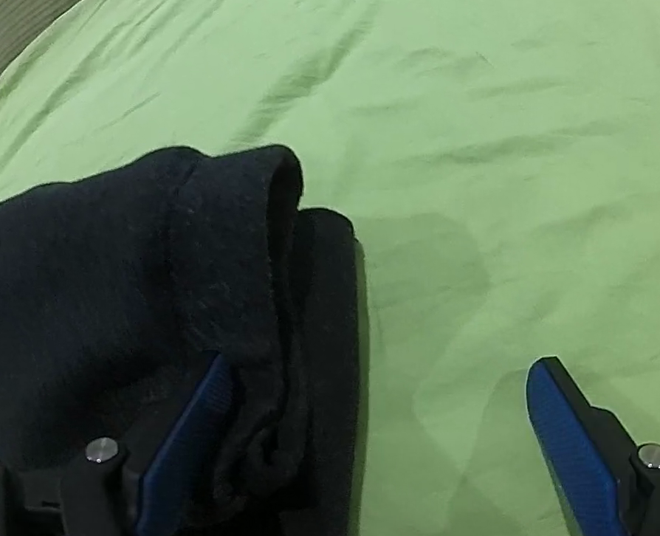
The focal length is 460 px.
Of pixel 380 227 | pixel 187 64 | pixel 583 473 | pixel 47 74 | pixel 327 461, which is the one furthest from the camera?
pixel 47 74

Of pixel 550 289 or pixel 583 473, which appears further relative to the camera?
pixel 550 289

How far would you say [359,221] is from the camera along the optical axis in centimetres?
16.8

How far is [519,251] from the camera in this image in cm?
14.1

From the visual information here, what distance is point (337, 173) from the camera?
0.597 feet

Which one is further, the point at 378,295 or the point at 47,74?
the point at 47,74

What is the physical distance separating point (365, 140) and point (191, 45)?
190 mm

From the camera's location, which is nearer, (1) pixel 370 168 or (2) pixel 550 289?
(2) pixel 550 289

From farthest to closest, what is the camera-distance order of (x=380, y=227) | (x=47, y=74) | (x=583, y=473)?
(x=47, y=74) > (x=380, y=227) > (x=583, y=473)

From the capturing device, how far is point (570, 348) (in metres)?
0.124

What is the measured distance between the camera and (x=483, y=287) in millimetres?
141

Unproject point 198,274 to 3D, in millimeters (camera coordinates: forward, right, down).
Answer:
(122, -36, 2)

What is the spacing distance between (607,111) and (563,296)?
79 mm

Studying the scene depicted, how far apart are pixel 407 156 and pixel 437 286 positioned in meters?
0.055

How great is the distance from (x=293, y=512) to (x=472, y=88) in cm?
17.1

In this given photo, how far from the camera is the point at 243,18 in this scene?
0.890 feet

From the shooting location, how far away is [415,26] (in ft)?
0.653

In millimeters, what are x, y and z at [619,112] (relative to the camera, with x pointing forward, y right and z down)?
(143, 111, -60)

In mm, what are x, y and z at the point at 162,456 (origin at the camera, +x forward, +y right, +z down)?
(79, -33, 37)

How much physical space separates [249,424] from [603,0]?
0.765 feet

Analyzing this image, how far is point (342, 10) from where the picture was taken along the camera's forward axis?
228mm

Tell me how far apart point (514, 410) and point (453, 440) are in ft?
0.068

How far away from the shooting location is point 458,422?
0.425 ft
